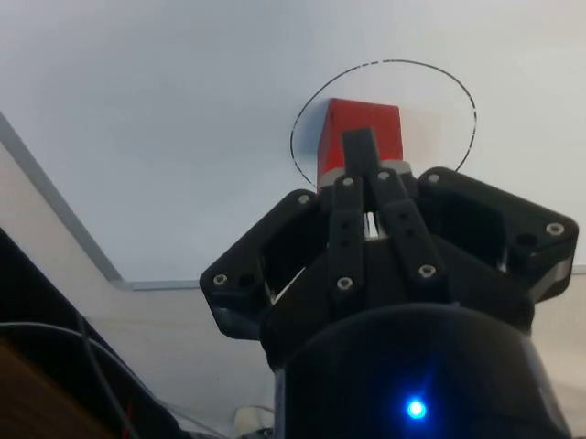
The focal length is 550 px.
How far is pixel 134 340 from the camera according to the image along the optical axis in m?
0.738

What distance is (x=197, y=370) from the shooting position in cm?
80.8

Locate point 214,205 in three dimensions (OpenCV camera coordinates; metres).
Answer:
(-0.071, -0.021, 0.493)

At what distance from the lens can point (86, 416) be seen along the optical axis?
3.569 ft

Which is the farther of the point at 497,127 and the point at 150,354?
the point at 150,354

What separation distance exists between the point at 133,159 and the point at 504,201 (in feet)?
1.146

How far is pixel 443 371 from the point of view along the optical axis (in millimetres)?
104

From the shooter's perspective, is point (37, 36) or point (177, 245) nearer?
point (37, 36)

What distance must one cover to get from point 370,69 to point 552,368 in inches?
20.55

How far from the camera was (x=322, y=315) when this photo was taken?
0.137 m

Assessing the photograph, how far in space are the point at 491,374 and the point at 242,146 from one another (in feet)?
1.145

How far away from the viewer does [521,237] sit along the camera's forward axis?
15.4 centimetres

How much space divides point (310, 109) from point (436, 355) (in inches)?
12.23

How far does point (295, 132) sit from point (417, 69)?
0.325 feet

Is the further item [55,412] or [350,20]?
[55,412]

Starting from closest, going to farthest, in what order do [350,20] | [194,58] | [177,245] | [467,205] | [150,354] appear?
1. [467,205]
2. [350,20]
3. [194,58]
4. [177,245]
5. [150,354]

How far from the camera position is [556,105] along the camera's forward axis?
38.7cm

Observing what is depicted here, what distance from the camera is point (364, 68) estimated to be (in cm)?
36.8

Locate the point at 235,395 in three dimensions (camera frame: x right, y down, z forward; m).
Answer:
(-0.093, 0.263, 0.881)

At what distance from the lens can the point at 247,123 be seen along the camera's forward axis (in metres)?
0.412

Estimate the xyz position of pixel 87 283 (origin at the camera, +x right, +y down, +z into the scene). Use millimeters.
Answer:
(-231, 60, 623)

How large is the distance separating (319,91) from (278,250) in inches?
9.23

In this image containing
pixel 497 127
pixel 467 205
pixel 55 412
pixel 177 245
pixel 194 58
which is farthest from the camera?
pixel 55 412
